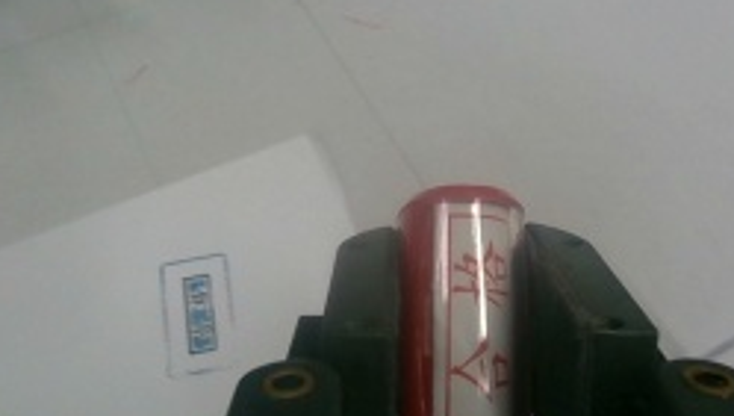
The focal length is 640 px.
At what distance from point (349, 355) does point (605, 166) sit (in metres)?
0.21

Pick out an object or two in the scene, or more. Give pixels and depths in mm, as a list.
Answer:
- red stamp (461, 317): 88 mm

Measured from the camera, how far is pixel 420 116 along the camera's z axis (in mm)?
272

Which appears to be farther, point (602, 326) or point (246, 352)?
point (246, 352)

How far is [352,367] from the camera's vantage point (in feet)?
0.24

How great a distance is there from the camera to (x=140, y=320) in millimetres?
227

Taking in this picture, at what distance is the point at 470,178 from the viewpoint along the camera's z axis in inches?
10.07

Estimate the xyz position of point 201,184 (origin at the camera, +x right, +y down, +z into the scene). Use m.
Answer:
(-0.064, -0.009, 0.256)

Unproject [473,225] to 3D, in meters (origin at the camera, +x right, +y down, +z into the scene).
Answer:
(0.016, 0.003, 0.093)

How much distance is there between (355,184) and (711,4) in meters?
0.20

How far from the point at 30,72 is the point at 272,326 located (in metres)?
0.16

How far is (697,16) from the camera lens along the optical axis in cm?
30.1

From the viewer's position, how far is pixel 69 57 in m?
0.29

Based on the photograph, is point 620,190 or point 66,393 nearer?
point 66,393

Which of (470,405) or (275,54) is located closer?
(470,405)

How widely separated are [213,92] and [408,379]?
21.6cm

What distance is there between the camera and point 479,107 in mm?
274

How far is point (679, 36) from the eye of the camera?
0.29 m
